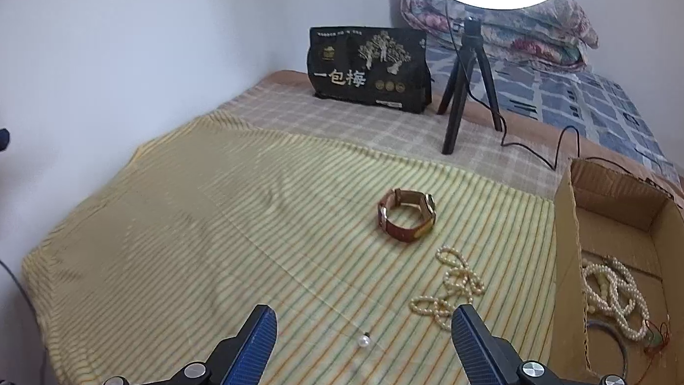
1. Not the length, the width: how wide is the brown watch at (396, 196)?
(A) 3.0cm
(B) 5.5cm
(B)
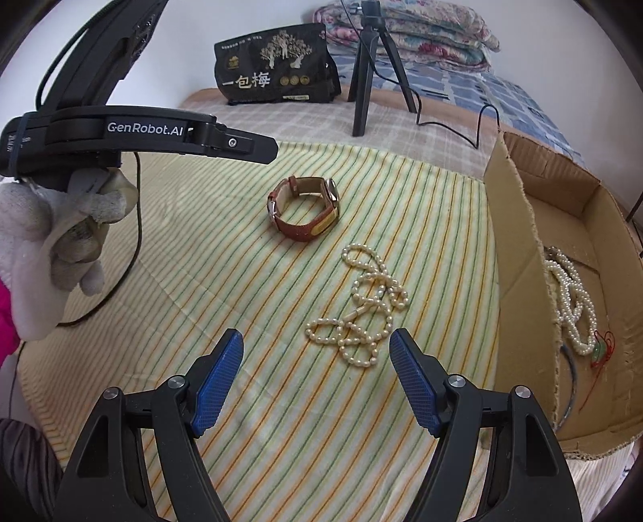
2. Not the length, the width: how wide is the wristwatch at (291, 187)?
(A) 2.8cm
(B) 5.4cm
(B)
